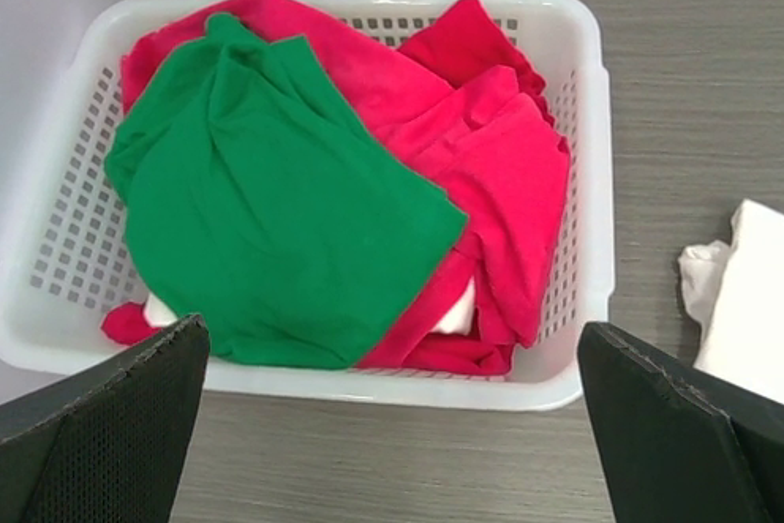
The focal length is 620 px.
(1) distance gripper fingertips→the white basket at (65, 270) (cm)?
Solution: 32.8 centimetres
